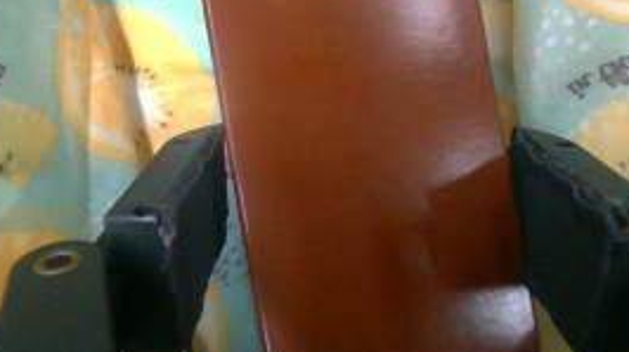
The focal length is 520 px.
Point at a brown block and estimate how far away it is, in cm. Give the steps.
Location: (358, 116)
Endpoints: (228, 141), (493, 92)
Size in pixels = sqrt((493 - 228)^2 + (141 - 92)^2) = 269 px
True size: about 4.6 cm
Depth = focal length * true size / size in pixels = 520 * 4.6 / 269 = 8.9 cm
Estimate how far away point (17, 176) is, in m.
0.099
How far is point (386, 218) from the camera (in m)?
0.087
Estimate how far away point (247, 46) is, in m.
0.088
